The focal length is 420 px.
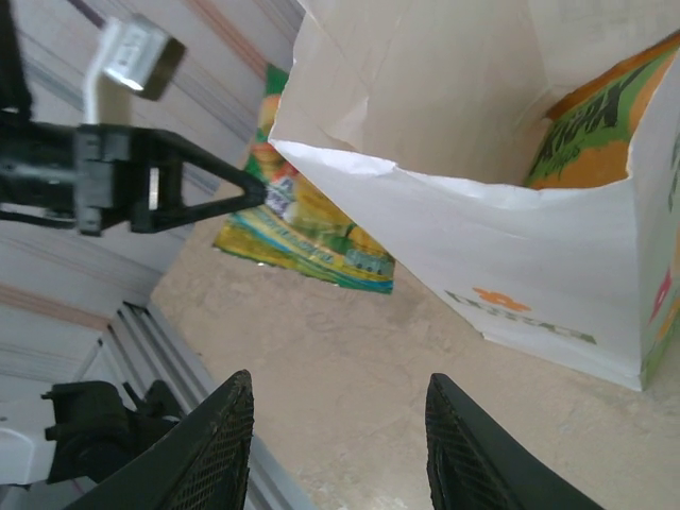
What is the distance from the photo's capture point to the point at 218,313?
21.95 inches

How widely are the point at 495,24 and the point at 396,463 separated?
33.3 centimetres

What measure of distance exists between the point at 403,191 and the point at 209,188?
0.686 metres

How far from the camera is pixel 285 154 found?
14.2 cm

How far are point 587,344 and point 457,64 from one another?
0.574ft

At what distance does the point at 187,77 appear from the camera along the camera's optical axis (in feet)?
2.178

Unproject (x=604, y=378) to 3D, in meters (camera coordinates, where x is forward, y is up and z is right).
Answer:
(0.281, -0.086, 0.181)

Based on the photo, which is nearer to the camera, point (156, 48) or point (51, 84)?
point (156, 48)

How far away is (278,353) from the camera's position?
0.467 meters

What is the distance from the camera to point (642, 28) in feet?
0.864

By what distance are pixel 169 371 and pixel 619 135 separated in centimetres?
56.4

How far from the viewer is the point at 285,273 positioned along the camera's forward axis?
51.4 cm

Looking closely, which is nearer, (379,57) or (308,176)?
(308,176)

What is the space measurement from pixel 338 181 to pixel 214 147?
651mm

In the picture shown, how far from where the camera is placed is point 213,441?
72mm

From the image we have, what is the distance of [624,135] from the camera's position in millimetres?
212

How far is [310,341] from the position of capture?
1.465ft

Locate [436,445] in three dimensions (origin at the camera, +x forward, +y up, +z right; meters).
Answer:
(0.091, -0.042, 0.022)

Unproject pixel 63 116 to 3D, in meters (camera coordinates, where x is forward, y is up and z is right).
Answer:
(0.580, 0.190, -0.384)

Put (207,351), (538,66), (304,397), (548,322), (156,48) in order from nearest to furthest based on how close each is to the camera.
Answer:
1. (548,322)
2. (156,48)
3. (538,66)
4. (304,397)
5. (207,351)

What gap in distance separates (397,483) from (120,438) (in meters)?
0.268

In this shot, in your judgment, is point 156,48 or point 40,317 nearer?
point 156,48

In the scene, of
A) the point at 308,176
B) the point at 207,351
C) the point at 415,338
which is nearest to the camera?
the point at 308,176
